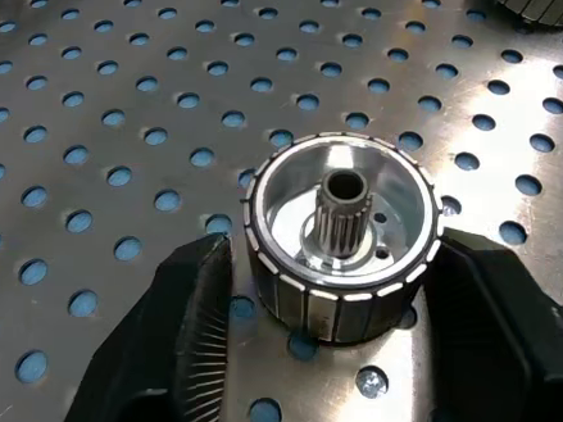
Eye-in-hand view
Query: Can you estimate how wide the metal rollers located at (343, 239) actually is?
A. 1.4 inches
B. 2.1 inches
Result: A.
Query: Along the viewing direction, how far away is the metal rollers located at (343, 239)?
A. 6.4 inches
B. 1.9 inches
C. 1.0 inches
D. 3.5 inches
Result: D.
